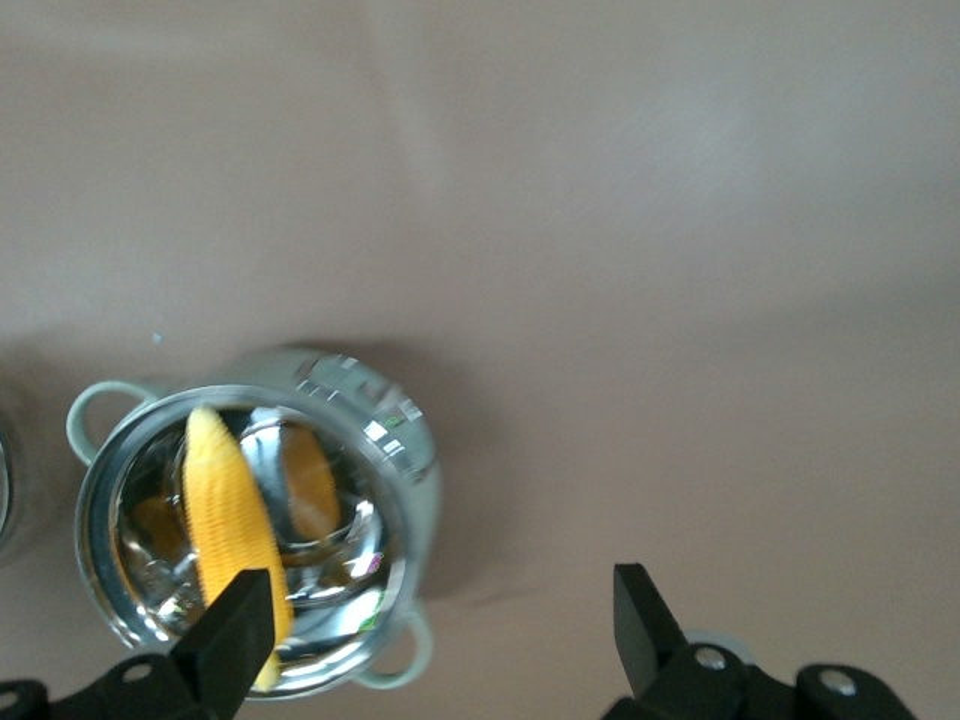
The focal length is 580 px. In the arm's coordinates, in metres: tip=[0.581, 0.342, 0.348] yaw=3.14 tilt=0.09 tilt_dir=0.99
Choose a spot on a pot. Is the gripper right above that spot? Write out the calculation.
Pot: pixel (408, 450)
Spot straight below the gripper: (487, 354)
Gap right in the picture ≈ -0.054 m
Gap up in the picture ≈ -0.052 m
Picture right, in the arm's axes = (cos(yaw), sin(yaw)) = (cos(3.14), sin(3.14)) = (-1.000, 0.002)
Picture up, in the arm's axes = (-sin(yaw), cos(yaw)) = (-0.002, -1.000)
Move = gap right × picture right + gap up × picture up = -0.054 × (-1.000, 0.002) + (-0.052) × (-0.002, -1.000) = (0.054, 0.052) m
Target = tip + move = (0.581, 0.342) + (0.054, 0.052) = (0.635, 0.394) m
Length of the move = √(0.054² + 0.052²) = 0.075 m
Lined up (within 0.02 m)? 0.075 ≥ 0.02, so no
